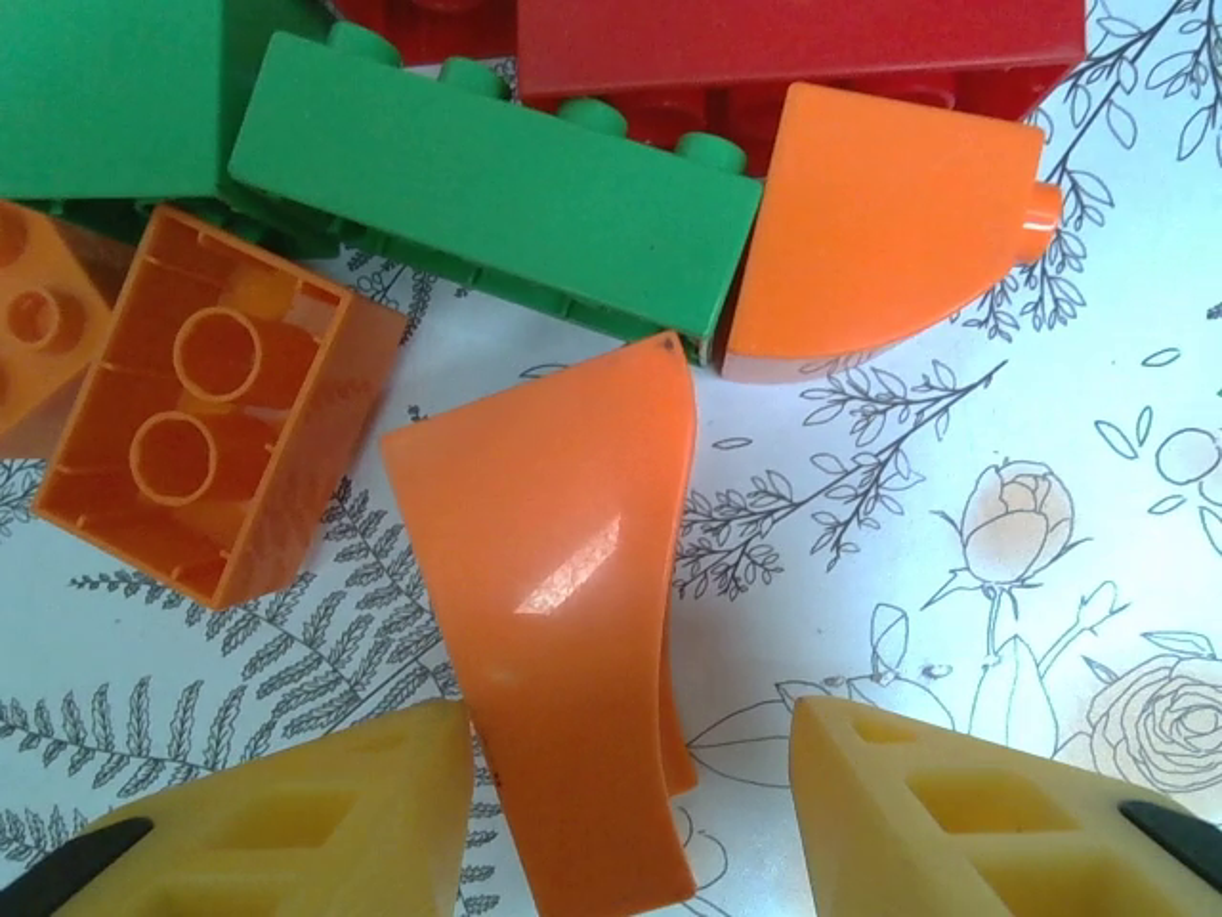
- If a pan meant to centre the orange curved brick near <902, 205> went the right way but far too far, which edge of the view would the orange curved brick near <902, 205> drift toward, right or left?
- left
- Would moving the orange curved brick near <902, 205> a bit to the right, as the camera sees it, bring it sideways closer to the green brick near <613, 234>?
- no
